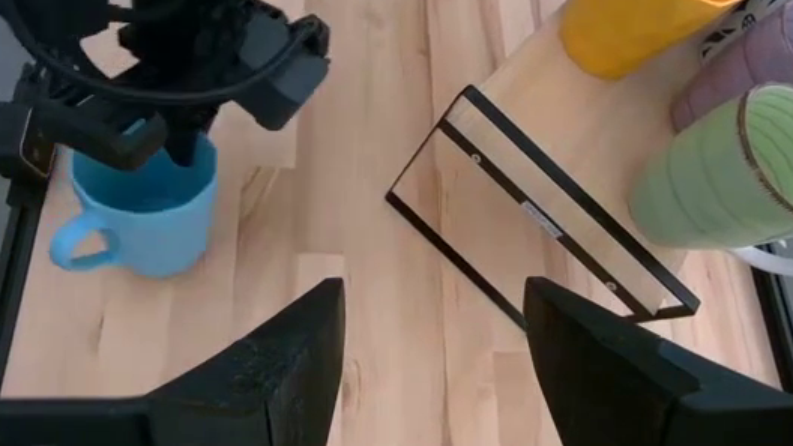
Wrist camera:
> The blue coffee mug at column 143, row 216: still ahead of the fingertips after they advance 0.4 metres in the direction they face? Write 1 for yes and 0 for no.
0
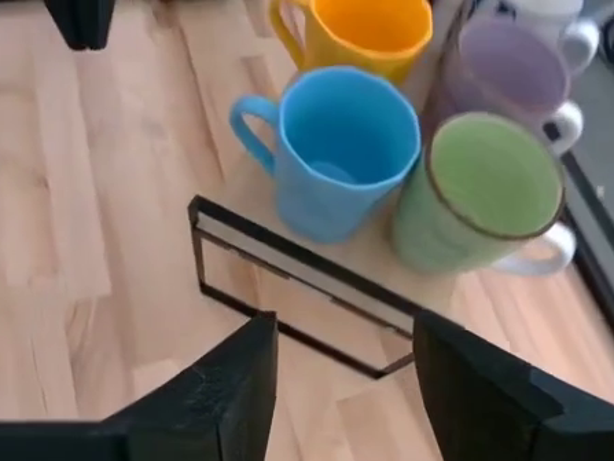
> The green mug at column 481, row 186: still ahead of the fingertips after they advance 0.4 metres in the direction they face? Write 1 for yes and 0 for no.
0
